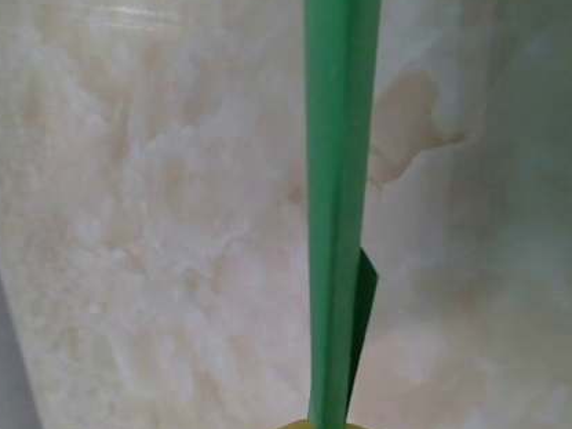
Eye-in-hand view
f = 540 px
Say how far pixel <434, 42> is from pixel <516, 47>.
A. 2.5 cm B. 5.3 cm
A.

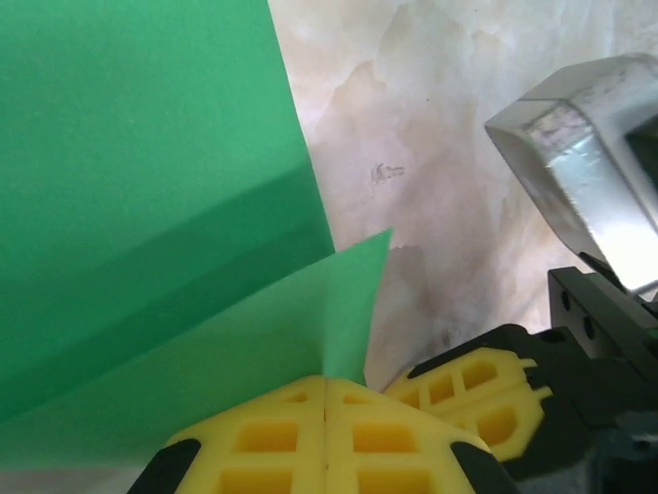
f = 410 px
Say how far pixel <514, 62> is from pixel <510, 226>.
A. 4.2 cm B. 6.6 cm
B.

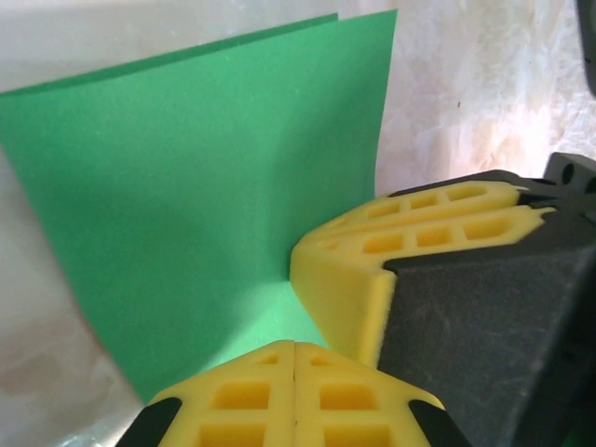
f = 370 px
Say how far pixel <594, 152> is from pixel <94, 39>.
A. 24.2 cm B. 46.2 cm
B.

